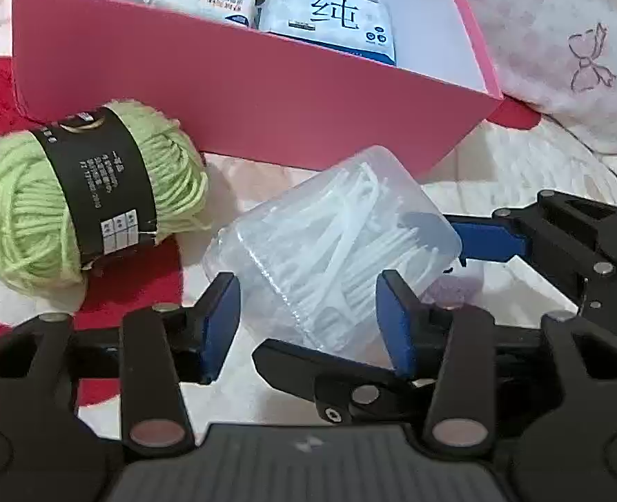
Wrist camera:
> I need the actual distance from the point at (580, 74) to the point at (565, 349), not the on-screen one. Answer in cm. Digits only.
47.9
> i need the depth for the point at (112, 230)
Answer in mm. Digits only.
225
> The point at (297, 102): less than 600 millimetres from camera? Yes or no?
yes
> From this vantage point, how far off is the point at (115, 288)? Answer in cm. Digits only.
26.3
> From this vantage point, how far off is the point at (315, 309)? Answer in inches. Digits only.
6.4
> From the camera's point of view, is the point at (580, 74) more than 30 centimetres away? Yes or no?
yes
